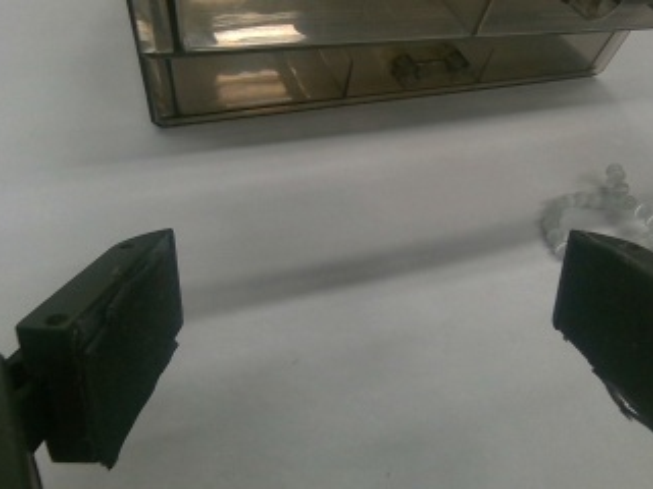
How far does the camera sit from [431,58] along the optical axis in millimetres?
191

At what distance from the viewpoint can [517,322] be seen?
5.74 inches

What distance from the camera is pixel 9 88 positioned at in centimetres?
18.0

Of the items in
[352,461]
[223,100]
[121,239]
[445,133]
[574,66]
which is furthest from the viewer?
[574,66]

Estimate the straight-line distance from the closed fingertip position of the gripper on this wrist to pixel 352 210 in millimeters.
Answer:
55

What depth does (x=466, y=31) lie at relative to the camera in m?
0.11

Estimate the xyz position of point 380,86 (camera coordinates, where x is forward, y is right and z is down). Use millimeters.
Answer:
(197, 24, -70)

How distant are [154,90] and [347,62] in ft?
0.25

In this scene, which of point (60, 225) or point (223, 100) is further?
point (223, 100)

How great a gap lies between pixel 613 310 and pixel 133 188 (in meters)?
0.15

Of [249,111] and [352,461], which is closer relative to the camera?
[352,461]

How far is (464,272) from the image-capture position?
15.5cm

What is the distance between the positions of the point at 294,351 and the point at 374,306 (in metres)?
0.03

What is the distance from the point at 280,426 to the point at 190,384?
2.7 centimetres

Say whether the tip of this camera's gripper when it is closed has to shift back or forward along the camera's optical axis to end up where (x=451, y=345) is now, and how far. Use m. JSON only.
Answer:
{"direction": "forward", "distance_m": 0.026}

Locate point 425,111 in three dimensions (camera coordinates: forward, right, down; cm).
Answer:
(20.6, 4.6, -6.2)

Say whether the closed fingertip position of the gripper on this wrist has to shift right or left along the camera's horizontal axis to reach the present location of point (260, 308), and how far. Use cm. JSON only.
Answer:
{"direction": "left", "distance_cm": 2.9}

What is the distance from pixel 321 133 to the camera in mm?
188

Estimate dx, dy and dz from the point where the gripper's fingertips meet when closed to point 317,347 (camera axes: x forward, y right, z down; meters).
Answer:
(0.020, -0.012, 0.029)

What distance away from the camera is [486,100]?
218 mm

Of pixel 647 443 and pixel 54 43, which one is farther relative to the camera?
pixel 54 43

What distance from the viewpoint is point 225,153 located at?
0.17 metres

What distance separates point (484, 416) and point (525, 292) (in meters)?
0.05

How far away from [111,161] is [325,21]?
0.352 ft

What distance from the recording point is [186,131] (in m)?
0.18

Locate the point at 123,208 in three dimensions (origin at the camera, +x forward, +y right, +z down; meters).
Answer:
(0.153, -0.071, -0.012)

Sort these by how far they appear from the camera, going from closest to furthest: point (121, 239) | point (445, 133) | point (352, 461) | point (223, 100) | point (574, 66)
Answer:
1. point (352, 461)
2. point (121, 239)
3. point (223, 100)
4. point (445, 133)
5. point (574, 66)
